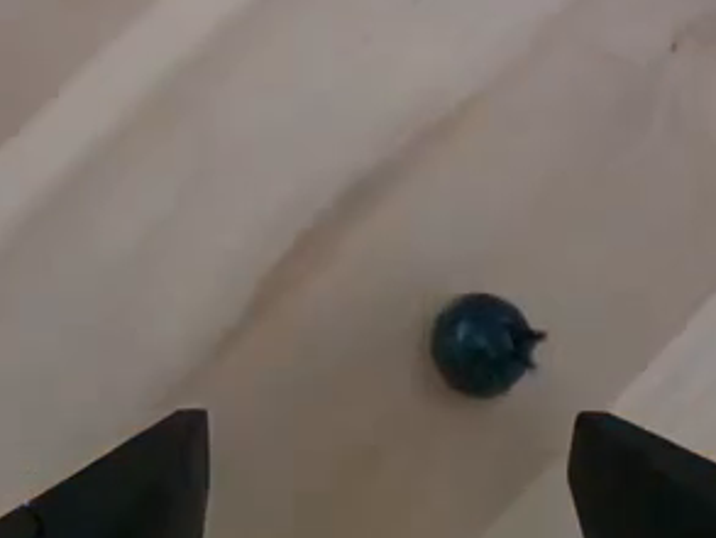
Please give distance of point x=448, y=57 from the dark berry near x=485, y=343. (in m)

0.048 m

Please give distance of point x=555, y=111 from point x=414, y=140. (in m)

0.024 m

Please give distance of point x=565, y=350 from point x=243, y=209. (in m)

0.057 m

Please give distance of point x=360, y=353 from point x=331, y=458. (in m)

0.017 m

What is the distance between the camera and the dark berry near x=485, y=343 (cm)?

12.7 cm

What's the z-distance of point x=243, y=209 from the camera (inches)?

5.0 in

